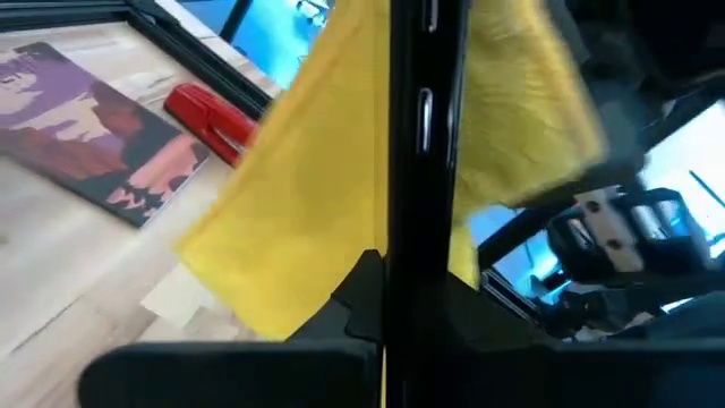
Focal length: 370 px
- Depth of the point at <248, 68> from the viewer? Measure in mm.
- 791 mm
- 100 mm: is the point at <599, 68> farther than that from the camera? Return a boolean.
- True
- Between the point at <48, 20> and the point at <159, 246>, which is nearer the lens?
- The point at <159, 246>
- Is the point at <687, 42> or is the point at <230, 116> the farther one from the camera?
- The point at <230, 116>
